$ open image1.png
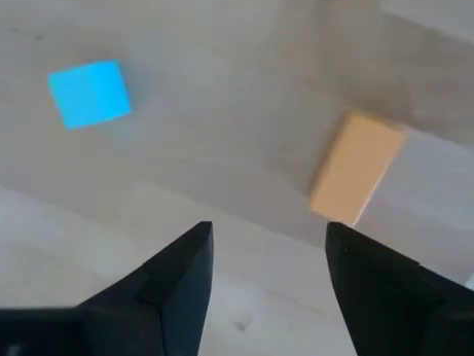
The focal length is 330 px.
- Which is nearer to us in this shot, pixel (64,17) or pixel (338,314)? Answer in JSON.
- {"estimate": "pixel (64,17)"}
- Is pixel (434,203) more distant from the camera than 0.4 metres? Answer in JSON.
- {"estimate": false}
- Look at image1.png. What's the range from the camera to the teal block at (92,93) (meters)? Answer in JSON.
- {"estimate_m": 0.183}
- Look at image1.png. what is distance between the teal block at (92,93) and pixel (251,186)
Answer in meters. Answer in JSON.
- {"estimate_m": 0.109}
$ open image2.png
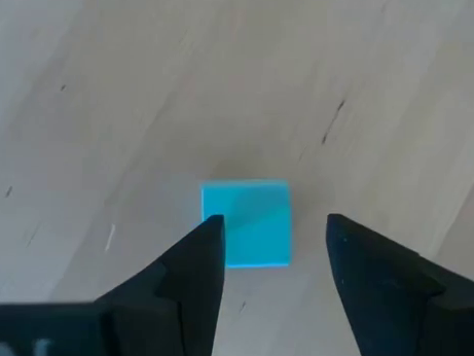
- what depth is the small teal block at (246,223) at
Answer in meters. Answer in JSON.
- {"estimate_m": 0.122}
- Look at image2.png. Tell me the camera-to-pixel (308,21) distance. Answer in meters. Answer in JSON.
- {"estimate_m": 0.140}
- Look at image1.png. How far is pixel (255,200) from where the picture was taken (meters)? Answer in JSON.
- {"estimate_m": 0.220}
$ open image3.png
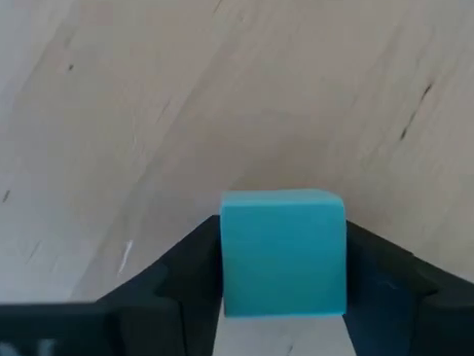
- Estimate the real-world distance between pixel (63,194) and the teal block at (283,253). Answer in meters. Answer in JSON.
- {"estimate_m": 0.070}
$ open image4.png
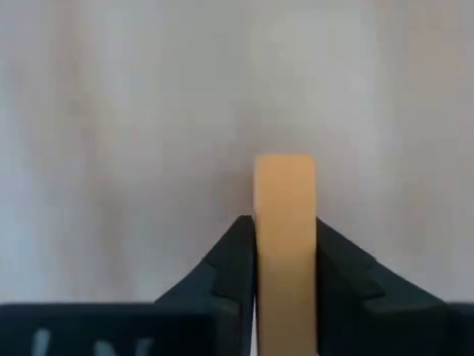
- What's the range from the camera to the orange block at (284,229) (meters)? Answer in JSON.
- {"estimate_m": 0.085}
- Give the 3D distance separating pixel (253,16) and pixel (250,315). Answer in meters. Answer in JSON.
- {"estimate_m": 0.094}
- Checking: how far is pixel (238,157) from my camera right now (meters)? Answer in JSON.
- {"estimate_m": 0.114}
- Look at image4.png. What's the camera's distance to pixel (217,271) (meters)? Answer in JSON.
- {"estimate_m": 0.068}
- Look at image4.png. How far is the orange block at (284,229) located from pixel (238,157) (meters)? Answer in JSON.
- {"estimate_m": 0.037}
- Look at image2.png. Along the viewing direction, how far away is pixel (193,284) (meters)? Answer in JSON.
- {"estimate_m": 0.067}
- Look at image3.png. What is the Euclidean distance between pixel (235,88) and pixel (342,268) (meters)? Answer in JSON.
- {"estimate_m": 0.060}
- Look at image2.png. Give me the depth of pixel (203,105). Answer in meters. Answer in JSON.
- {"estimate_m": 0.137}
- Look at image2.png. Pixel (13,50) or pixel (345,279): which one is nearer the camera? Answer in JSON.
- {"estimate": "pixel (345,279)"}
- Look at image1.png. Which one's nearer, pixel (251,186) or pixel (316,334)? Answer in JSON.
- {"estimate": "pixel (251,186)"}
